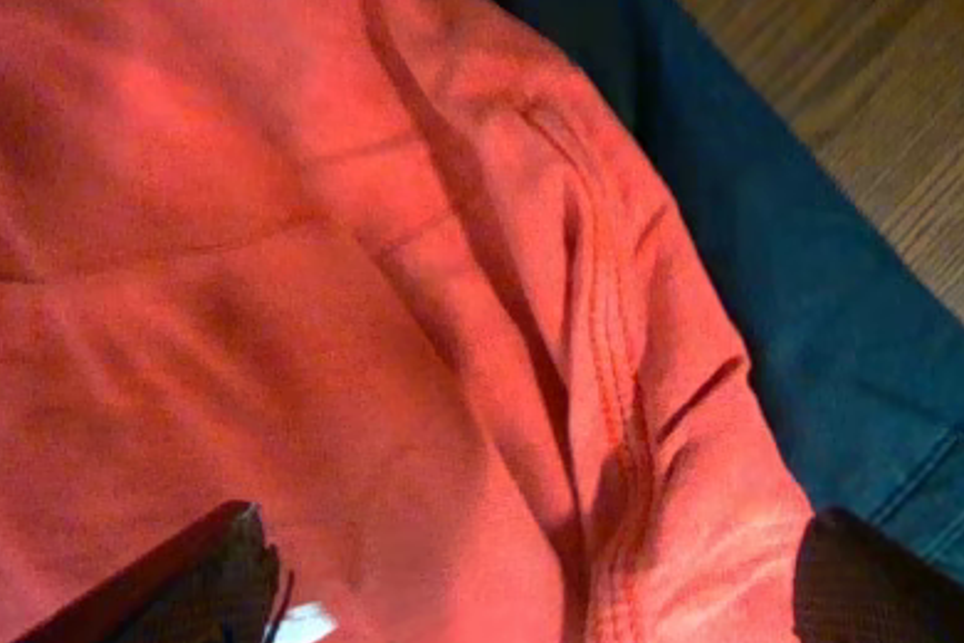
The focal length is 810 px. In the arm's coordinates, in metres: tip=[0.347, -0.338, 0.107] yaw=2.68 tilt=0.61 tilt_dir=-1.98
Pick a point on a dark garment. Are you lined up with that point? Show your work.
Dark garment: at (920, 441)
Spot straight below the gripper: (546, 481)
Offset right in the image ≈ 0.081 m
Offset up in the image ≈ 0.009 m
Image right, in the arm's axes = (cos(yaw), sin(yaw)) = (cos(2.68), sin(2.68)) = (-0.895, 0.445)
Image up, in the arm's axes = (-sin(yaw), cos(yaw)) = (-0.445, -0.895)
Move = offset right · image right + offset up · image up = 0.081 · (-0.895, 0.445) + 0.009 · (-0.445, -0.895) = (-0.076, 0.028) m
Target = tip + move = (0.347, -0.338) + (-0.076, 0.028) = (0.271, -0.310) m
Length of the move = √((-0.076)² + 0.028²) = 0.081 m
Lined up (within 0.02 m)? 0.081 ≥ 0.02, so no
